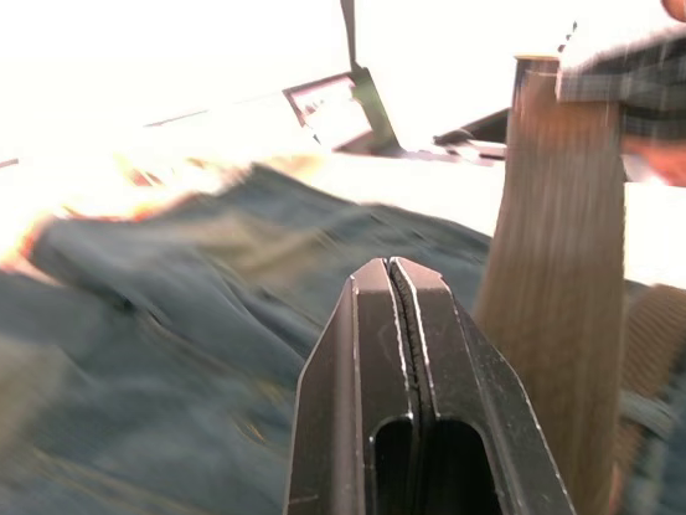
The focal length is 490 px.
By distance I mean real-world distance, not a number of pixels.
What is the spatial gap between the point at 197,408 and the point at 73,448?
54 mm

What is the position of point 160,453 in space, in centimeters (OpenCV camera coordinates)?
(-8.0, 8.5, 21.4)

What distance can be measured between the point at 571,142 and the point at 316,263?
0.239 meters

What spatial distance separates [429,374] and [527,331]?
6.5 centimetres

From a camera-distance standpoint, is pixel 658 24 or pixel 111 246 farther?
pixel 111 246

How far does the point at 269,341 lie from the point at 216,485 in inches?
3.36

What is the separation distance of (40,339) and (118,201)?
0.224 metres

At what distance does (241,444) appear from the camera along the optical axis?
0.714 feet

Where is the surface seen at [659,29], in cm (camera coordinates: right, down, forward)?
(10.9, -7.8, 16.2)

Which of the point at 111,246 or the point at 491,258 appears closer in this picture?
the point at 491,258

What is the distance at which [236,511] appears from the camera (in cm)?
18.9

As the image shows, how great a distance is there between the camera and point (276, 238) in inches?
15.96

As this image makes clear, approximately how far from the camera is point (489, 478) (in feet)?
0.182

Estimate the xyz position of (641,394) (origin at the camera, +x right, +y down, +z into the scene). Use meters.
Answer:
(0.139, 0.064, 0.225)

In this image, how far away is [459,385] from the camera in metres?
0.063

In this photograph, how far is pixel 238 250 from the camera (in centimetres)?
37.9

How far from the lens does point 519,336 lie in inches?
4.70

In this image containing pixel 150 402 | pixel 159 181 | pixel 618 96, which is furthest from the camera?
pixel 159 181

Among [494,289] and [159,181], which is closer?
[494,289]

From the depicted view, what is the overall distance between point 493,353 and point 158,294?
0.867 ft

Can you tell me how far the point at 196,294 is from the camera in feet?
0.967

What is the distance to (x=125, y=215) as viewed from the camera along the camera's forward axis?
1.443 feet

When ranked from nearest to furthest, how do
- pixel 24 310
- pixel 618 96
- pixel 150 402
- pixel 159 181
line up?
pixel 618 96 < pixel 150 402 < pixel 24 310 < pixel 159 181
